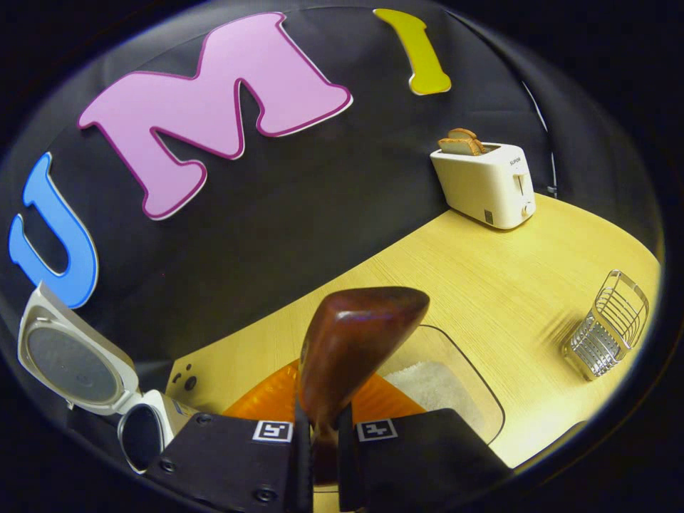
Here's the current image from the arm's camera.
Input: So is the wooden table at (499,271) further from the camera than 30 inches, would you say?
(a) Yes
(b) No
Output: b
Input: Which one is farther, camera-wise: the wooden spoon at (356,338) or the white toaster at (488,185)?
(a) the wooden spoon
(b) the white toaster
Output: b
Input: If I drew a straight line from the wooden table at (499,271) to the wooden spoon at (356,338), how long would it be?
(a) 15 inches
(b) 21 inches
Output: a
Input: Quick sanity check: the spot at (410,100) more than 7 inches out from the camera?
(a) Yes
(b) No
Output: a
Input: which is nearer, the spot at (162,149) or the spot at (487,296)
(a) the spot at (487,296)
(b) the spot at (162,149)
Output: b
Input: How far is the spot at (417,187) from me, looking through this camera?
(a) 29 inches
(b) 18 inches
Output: b
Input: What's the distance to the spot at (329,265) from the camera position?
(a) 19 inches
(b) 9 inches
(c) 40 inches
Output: a
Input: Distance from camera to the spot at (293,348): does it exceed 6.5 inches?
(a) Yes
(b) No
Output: a
